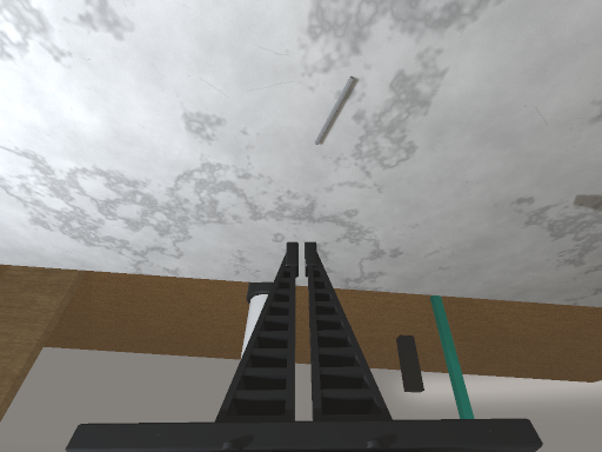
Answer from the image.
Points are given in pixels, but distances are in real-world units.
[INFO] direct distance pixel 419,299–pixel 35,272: 9 feet
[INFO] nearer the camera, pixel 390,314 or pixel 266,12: Pixel 266,12
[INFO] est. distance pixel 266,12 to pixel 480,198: 1 foot
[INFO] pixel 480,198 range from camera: 1 foot
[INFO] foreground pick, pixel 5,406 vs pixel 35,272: Pixel 5,406
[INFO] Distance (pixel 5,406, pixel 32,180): 7 feet
